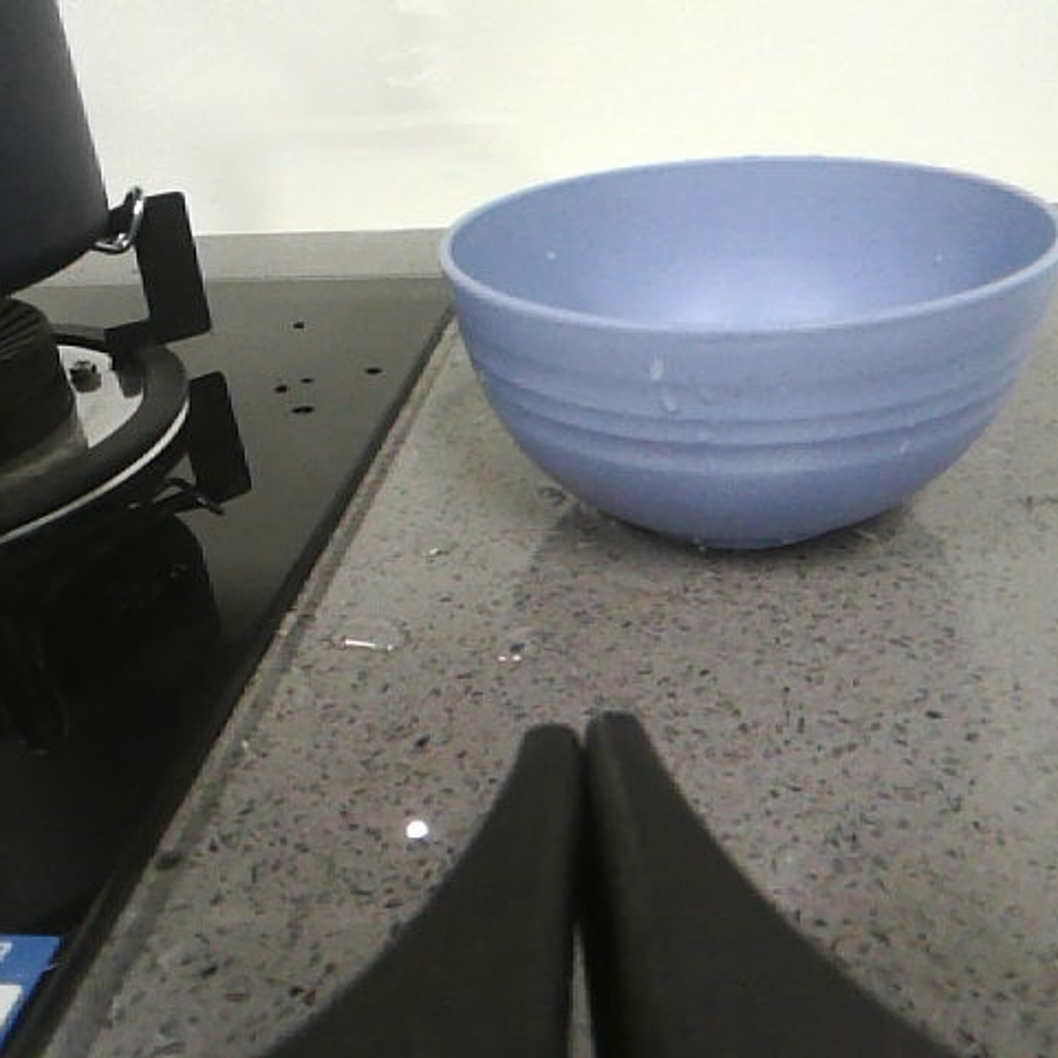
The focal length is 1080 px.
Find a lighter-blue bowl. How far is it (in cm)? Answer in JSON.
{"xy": [759, 342], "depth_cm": 20.1}
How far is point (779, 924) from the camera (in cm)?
7.5
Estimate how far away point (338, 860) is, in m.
0.191
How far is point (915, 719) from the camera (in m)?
0.215
